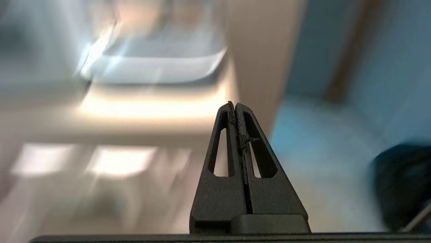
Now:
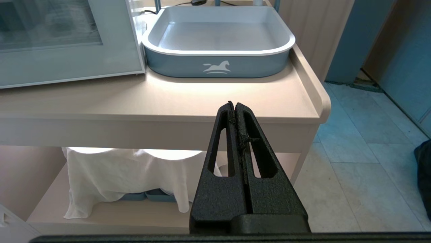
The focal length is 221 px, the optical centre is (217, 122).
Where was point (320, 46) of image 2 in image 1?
[271, 65]
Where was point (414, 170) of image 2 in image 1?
[370, 181]
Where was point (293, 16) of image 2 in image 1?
[244, 38]
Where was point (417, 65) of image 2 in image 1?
[371, 85]
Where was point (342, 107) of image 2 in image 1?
[308, 122]
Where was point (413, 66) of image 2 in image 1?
[368, 86]
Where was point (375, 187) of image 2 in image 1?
[334, 198]
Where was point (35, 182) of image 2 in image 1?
out of view
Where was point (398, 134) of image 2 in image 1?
[357, 147]
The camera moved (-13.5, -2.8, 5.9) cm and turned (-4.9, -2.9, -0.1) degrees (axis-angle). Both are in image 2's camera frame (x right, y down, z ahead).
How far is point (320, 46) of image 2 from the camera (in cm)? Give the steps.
In image 1: (271, 65)
Lens distortion: small
Corrected for the turn = (271, 65) rotated by (4.9, 2.9, 0.1) degrees = (285, 43)
Disparity in x = 285 − 320 = -35 px
Pixels from centre = 285 − 217 = 68 px
Depth = (focal length × move right − pixels from centre × move ahead) / disparity = (221 × (-13.5) − 68 × 5.9) / (-35) = (-2983.5 − 401.2) / (-35) = -3384.7 / (-35) = 96.7 cm
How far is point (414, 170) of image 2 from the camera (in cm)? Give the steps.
In image 1: (370, 181)
Lens distortion: small
Corrected for the turn = (370, 181) rotated by (4.9, 2.9, 0.1) degrees = (384, 163)
Disparity in x = 384 − 414 = -30 px
Pixels from centre = 384 − 217 = 167 px
Depth = (focal length × move right − pixels from centre × move ahead) / disparity = (221 × (-13.5) − 167 × 5.9) / (-30) = (-2983.5 − 985.3) / (-30) = -3968.8 / (-30) = 132.3 cm
